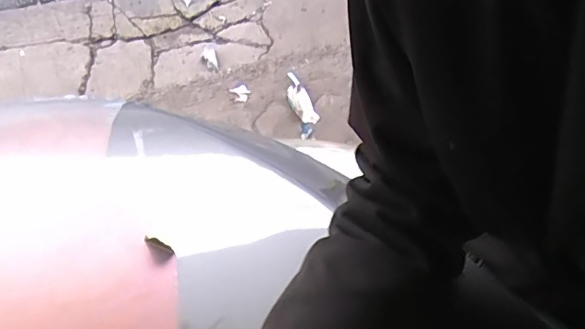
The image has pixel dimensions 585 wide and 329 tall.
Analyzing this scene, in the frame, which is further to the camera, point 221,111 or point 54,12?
point 54,12

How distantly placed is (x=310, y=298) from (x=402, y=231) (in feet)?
0.267

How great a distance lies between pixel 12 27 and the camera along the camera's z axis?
190.2 cm

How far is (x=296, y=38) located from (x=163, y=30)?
52.8cm

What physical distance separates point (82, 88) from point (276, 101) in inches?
27.32

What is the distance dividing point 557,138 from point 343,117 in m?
1.480

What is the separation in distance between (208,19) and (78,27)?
1.618 ft

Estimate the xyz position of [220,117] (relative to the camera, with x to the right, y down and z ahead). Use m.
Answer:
(-0.242, -0.159, 1.726)

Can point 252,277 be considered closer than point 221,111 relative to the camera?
Yes

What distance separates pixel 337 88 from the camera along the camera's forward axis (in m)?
1.795

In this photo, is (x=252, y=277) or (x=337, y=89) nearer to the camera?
(x=252, y=277)

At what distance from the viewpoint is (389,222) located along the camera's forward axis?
1.193 feet

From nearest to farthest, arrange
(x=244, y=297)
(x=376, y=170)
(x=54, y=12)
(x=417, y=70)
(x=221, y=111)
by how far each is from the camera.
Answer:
(x=417, y=70)
(x=376, y=170)
(x=244, y=297)
(x=221, y=111)
(x=54, y=12)

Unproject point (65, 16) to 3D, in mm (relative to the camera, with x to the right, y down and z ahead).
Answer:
(-875, -571, 1987)

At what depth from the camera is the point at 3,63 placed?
1835 millimetres

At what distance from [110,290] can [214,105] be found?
1345mm

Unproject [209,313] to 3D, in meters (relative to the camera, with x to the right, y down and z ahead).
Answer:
(-0.068, 0.122, 0.419)

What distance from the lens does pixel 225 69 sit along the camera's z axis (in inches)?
73.73

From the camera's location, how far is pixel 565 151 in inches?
10.06

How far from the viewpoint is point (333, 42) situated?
76.14 inches

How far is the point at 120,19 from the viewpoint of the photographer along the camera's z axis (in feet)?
6.624

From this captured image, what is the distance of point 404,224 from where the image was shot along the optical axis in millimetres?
365

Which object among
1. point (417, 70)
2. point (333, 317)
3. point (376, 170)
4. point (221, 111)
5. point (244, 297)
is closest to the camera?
point (417, 70)
